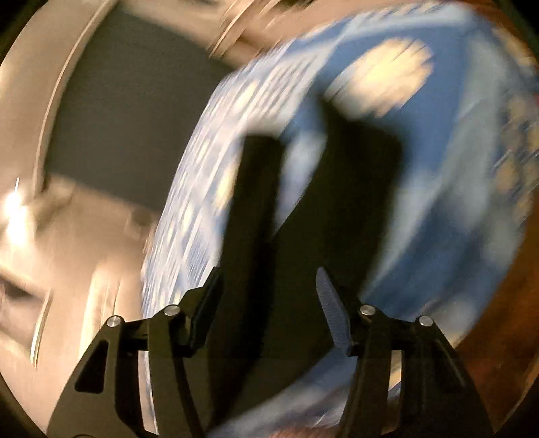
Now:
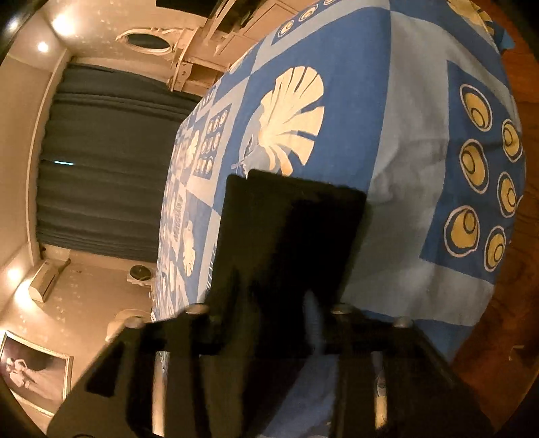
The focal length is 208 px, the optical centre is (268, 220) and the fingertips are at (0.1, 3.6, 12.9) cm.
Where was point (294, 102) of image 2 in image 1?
[391, 69]
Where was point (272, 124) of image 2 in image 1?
[367, 79]
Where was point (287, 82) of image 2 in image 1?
[382, 55]
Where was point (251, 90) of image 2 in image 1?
[339, 54]
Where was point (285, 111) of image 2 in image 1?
[382, 72]
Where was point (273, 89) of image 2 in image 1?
[367, 56]
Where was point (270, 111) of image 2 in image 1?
[364, 70]
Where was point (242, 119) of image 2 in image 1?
[327, 73]
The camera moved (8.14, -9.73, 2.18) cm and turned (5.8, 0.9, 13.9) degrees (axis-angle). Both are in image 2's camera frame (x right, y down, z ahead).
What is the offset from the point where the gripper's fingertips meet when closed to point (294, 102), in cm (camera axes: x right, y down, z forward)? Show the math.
Same point in image 1: (391, 69)
Lens distortion: too large to triangulate
Depth by eye ≈ 16.8 cm
Right of the camera ≈ 2.4 cm
Down from the camera ≈ -10.8 cm
From the fingertips = (right, down, depth) − fingertips = (2.4, -10.8, 16.8) − (0.1, 3.6, 12.9) = (2.3, -14.4, 3.9) cm
Between the fingers? no
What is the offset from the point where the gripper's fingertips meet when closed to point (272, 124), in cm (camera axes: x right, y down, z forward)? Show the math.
Same point in image 1: (367, 79)
Lens distortion: too large to triangulate
Depth by eye ≈ 19.6 cm
Right of the camera ≈ 0.4 cm
Down from the camera ≈ -9.8 cm
From the fingertips = (right, down, depth) − fingertips = (0.4, -9.8, 19.6) − (0.1, 3.6, 12.9) = (0.3, -13.4, 6.7) cm
Between the fingers? no
